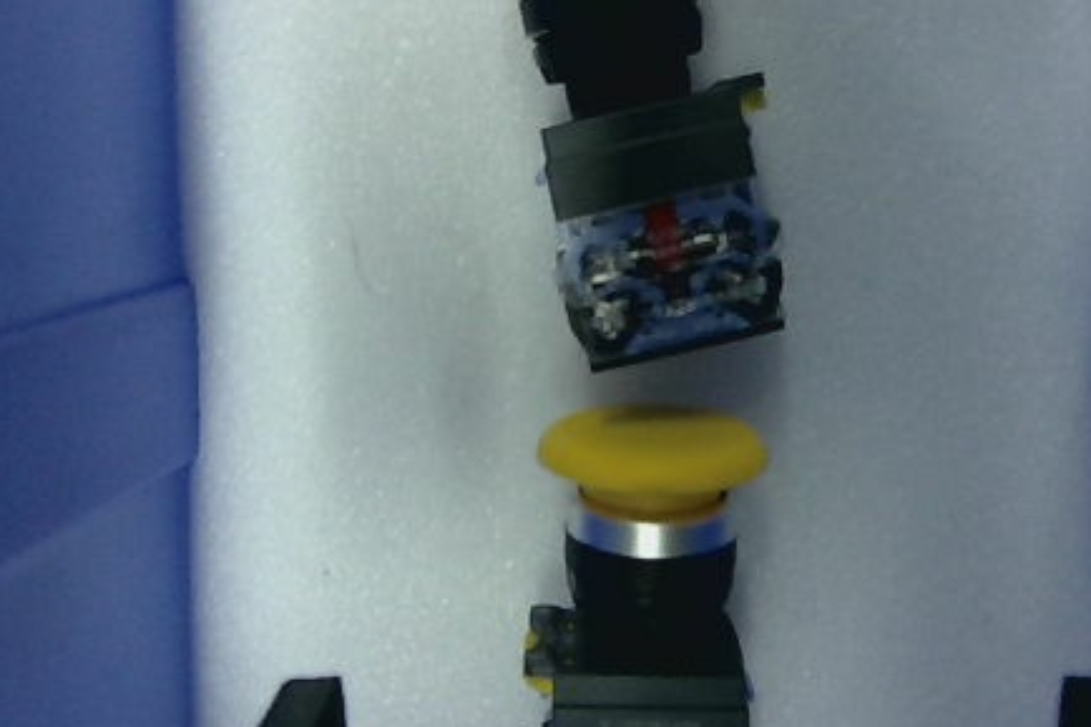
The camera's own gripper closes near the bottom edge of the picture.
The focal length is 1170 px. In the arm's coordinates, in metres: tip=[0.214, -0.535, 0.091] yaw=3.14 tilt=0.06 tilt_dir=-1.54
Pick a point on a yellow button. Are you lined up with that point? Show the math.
Yellow button: pixel (642, 459)
Going straight down, the gripper lands at: (699, 617)
Error right in the image ≈ -0.009 m
Error up in the image ≈ 0.028 m
Image right, in the arm's axes = (cos(yaw), sin(yaw)) = (cos(3.14), sin(3.14)) = (-1.000, 0.002)
Image up, in the arm's axes = (-sin(yaw), cos(yaw)) = (-0.002, -1.000)
Move = error right × image right + error up × image up = -0.009 × (-1.000, 0.002) + 0.028 × (-0.002, -1.000) = (0.009, -0.028) m
New position = tip + move = (0.214, -0.535) + (0.009, -0.028) = (0.223, -0.563) m
Distance to move = √(0.009² + (-0.028)²) = 0.029 m
Lined up (within 0.02 m)? 0.029 ≥ 0.02, so no
